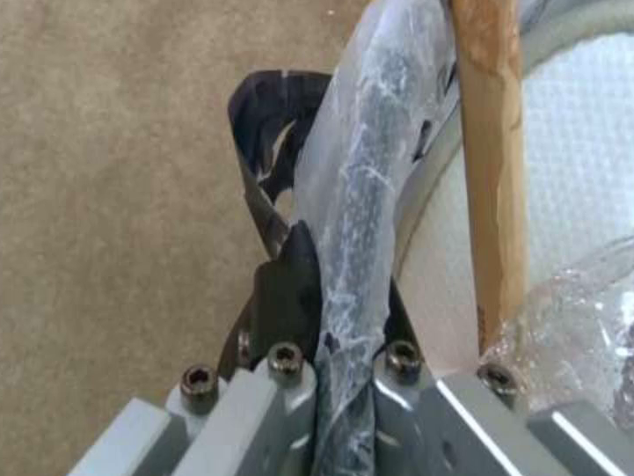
Which has more distance from the camera: pixel (142,186) or pixel (9,283)? Answer: pixel (142,186)
Which one is more in the foreground, pixel (86,24) or pixel (555,25)? Answer: pixel (555,25)
Which is the far one, pixel (269,164) or pixel (296,307)? Answer: pixel (269,164)
Estimate the camera's range to pixel (80,210). Give it in centimetres. Leave out the unit. Answer: 43.8
